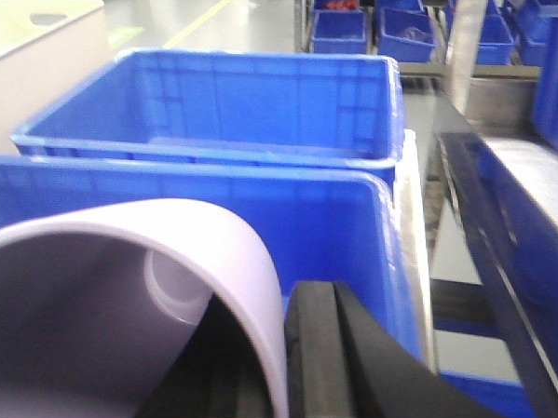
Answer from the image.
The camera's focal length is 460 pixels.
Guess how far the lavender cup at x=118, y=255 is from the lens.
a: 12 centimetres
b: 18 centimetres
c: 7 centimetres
b
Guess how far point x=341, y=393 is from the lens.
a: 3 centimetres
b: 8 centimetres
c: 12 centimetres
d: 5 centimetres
b
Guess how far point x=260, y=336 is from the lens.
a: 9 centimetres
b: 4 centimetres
a
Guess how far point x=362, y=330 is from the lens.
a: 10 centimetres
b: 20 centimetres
a
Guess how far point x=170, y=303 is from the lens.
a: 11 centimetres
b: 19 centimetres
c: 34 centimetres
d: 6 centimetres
b
